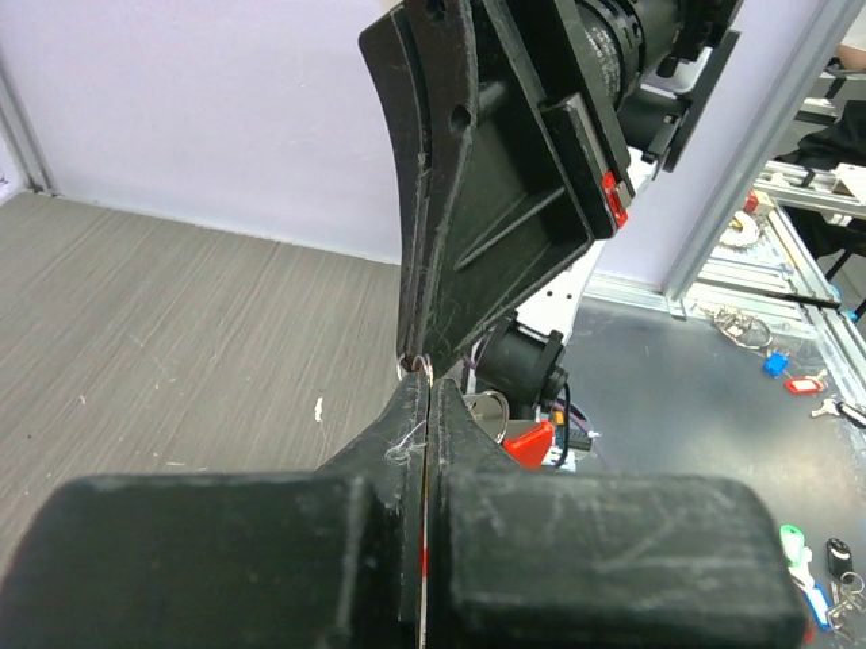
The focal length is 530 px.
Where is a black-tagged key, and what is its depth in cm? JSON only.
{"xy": [840, 561], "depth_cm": 52.2}
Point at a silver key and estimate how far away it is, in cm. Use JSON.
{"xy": [831, 409], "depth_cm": 68.2}
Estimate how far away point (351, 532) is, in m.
0.035
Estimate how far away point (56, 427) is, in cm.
52.6
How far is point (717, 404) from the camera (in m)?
0.663
